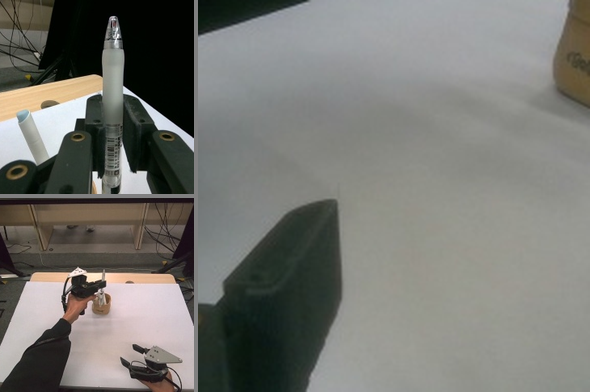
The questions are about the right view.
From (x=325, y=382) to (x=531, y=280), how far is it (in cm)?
10.1

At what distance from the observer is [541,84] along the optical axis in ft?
1.119

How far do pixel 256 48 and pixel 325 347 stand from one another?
0.355 metres

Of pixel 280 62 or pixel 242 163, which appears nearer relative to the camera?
pixel 242 163

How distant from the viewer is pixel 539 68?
0.364 meters

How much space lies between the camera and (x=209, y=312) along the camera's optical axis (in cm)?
7.1

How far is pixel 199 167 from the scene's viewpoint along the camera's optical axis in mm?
308

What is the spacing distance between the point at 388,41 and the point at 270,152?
7.54 inches

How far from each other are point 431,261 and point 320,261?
5.38 inches

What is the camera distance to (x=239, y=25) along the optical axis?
20.23 inches

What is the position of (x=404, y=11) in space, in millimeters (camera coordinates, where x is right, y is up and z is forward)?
(12, 207, 501)

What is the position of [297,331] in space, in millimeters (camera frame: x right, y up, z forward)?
(-16, -23, 76)

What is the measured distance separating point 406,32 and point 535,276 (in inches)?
12.88

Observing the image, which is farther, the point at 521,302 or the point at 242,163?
the point at 242,163

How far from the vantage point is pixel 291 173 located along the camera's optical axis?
29.1cm

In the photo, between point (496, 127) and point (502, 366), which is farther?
point (496, 127)

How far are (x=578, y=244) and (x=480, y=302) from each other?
0.061 metres

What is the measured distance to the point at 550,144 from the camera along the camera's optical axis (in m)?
0.281

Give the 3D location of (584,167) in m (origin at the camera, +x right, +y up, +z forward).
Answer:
(0.116, 0.017, 0.260)

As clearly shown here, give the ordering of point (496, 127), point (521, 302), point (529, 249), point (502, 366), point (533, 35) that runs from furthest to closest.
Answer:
point (533, 35), point (496, 127), point (529, 249), point (521, 302), point (502, 366)

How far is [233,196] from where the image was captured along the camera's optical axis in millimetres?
280

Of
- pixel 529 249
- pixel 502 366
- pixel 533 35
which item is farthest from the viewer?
pixel 533 35

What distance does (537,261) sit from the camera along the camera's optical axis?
212 millimetres
